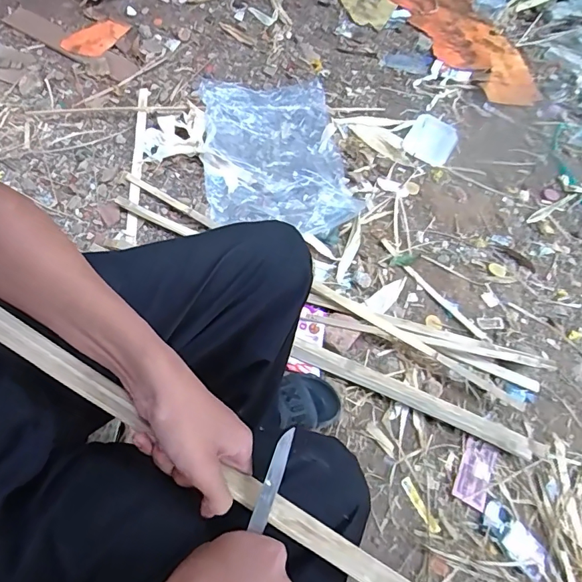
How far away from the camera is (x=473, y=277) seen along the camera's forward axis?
1.104 meters

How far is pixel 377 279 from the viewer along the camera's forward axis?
3.464 feet

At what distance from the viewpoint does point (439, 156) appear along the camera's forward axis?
4.096 ft

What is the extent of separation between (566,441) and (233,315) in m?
0.801

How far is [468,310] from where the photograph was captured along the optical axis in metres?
1.056

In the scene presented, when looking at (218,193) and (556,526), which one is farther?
(218,193)

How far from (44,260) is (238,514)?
248 millimetres

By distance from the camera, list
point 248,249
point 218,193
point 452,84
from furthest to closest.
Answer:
point 452,84
point 218,193
point 248,249

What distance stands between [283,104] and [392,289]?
24.05 inches

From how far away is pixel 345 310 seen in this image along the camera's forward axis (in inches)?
38.33

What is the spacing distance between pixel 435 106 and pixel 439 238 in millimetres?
466

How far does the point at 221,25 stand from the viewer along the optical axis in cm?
139.4

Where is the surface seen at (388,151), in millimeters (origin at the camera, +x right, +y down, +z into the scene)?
(252, -379, 1237)

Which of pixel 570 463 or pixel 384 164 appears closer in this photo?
pixel 570 463

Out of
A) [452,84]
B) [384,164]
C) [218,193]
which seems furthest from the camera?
[452,84]

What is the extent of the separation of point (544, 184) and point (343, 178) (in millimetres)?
521

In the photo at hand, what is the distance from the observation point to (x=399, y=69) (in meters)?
1.406

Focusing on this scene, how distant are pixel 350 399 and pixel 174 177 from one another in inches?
26.27

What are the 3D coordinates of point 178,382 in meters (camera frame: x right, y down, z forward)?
(-0.084, 0.067, 0.323)

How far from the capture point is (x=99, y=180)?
1042 mm

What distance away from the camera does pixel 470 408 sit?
96.4cm

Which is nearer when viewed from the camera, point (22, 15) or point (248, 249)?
point (248, 249)

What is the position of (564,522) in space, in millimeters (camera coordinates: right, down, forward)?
(472, 404, 896)
